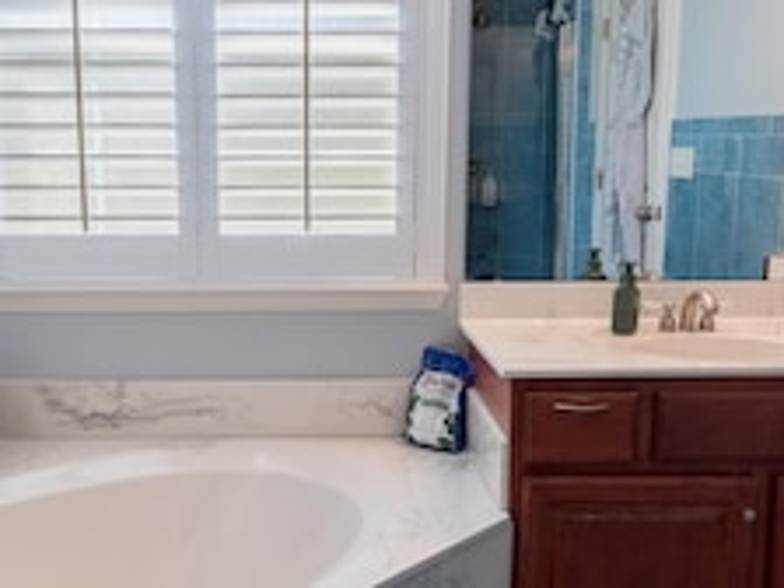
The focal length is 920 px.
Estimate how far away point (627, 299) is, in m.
2.36
